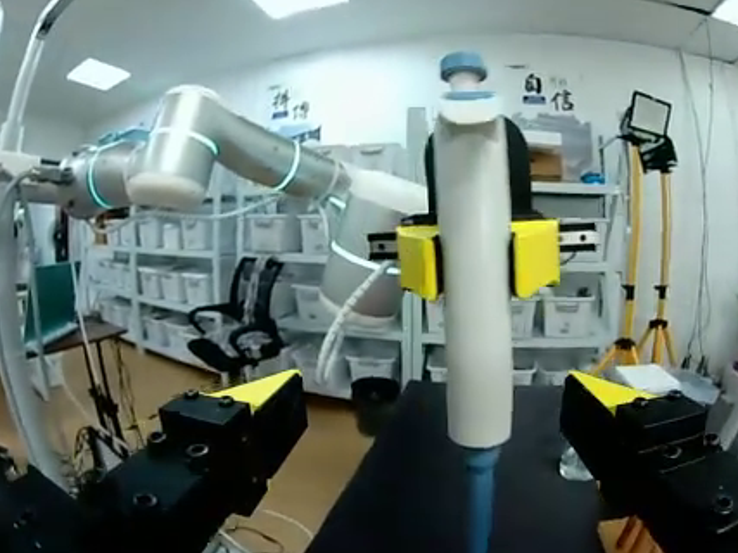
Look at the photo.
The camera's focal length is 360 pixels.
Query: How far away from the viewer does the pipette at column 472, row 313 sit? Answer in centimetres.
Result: 11.3 cm
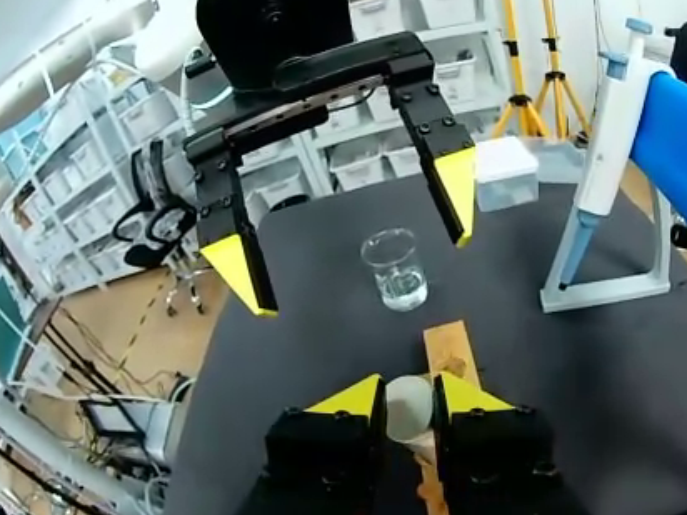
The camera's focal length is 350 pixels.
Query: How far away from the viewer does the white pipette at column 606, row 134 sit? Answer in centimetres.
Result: 16.4 cm
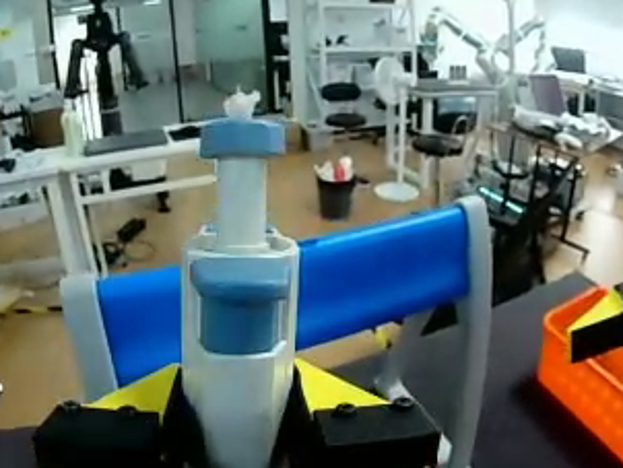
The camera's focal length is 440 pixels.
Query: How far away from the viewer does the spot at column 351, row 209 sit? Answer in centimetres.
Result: 293.4 cm
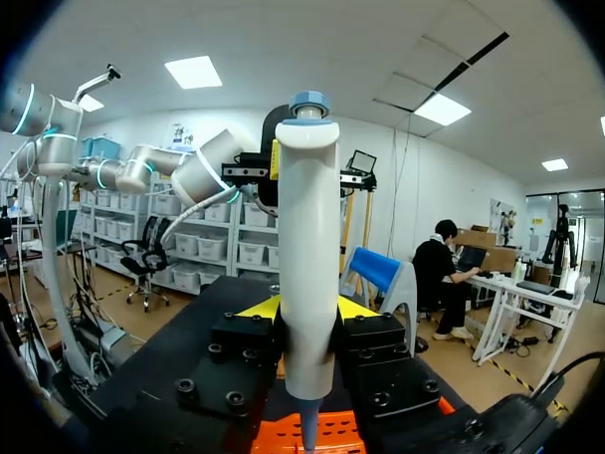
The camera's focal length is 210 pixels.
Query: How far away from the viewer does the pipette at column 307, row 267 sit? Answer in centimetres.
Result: 7.1 cm
